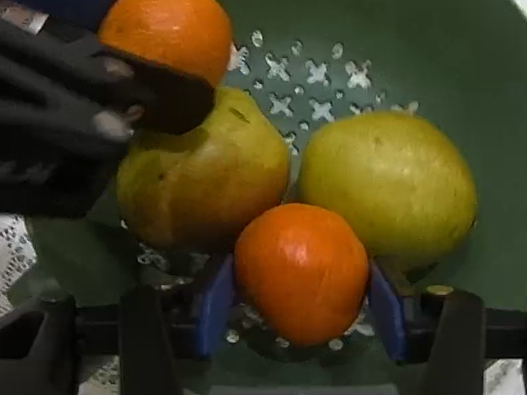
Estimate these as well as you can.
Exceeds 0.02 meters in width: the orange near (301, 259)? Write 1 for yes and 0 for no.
1
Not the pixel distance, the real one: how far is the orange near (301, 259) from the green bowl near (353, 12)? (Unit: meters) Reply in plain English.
Between the orange near (301, 259) and the green bowl near (353, 12), the distance is 0.149 meters.
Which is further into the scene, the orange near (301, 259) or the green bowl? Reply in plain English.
Seen from the camera, of the orange near (301, 259) and the green bowl the further one is the green bowl.
